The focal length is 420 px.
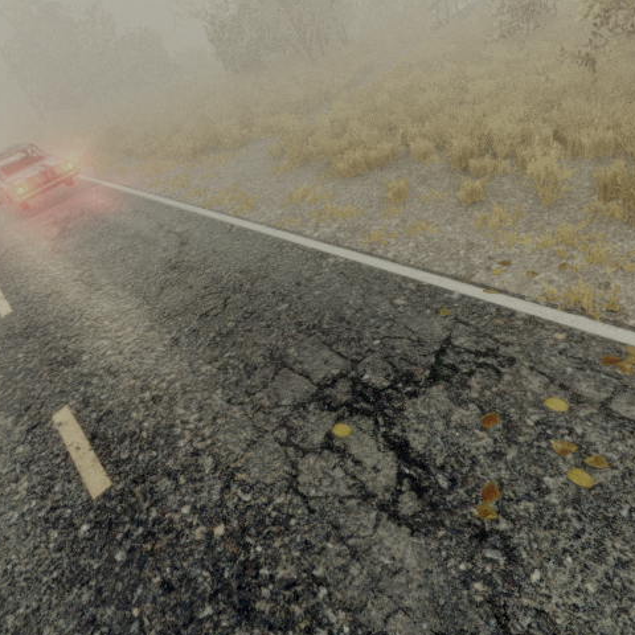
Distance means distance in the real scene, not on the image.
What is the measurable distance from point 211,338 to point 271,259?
5.29ft

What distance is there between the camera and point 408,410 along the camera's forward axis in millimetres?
3324

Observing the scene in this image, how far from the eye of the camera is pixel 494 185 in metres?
6.03

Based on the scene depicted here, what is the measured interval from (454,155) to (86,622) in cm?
695

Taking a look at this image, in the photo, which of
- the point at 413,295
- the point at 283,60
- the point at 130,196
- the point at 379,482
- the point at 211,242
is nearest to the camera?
the point at 379,482

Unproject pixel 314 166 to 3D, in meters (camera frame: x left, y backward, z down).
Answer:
(0.04, -8.97, -3.21)

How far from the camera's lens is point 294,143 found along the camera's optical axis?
9100 mm

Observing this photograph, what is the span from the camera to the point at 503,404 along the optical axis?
3.11 m

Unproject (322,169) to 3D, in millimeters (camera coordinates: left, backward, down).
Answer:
(-120, -8649, -3019)

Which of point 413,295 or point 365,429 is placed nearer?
point 365,429

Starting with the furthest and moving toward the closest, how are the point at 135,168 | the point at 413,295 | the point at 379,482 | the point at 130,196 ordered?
the point at 135,168
the point at 130,196
the point at 413,295
the point at 379,482

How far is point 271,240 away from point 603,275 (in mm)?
4406

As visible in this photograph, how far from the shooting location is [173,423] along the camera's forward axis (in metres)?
4.03

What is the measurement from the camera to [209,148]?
504 inches

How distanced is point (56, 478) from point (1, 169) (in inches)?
488

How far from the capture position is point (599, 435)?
270cm

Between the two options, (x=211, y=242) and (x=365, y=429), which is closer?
(x=365, y=429)

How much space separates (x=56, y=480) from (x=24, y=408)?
1474 millimetres

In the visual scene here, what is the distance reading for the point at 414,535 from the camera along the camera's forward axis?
2596mm

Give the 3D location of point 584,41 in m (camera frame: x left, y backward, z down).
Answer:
(-6.30, -9.53, -6.51)

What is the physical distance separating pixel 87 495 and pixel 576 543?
3.66 meters

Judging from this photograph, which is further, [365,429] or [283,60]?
[283,60]
